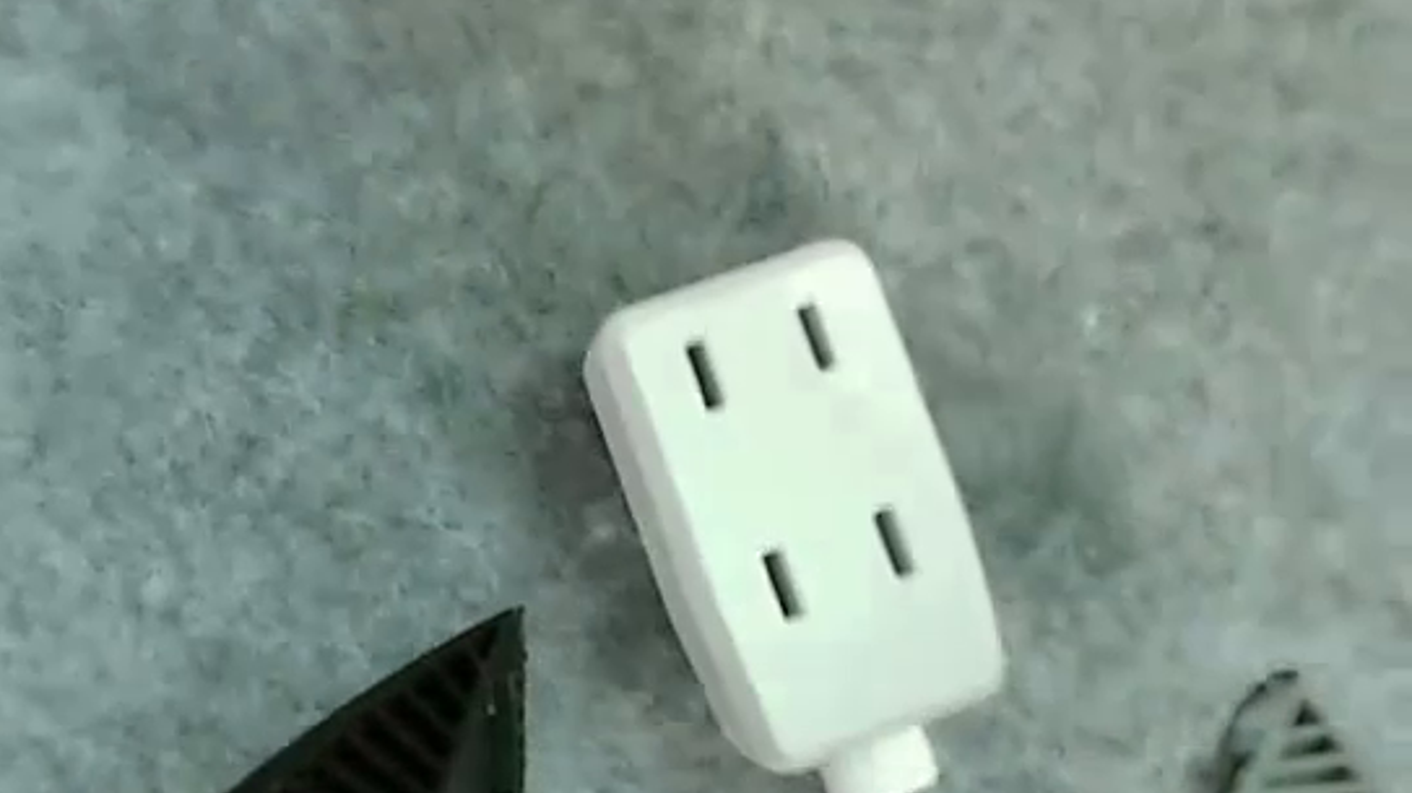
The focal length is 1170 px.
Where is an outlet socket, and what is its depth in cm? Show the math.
Location: (786, 490)
Opposite edges: (660, 595), (955, 485)
Size in the image = √((955 - 660)² + (595 - 485)²) = 315 px
Physical size ≈ 2.9 cm
Distance = focal length · physical size / size in the image = 1170 · 2.9 / 315 = 10.8 cm
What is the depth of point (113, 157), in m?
0.127
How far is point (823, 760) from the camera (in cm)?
10.7
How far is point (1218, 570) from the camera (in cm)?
12.5
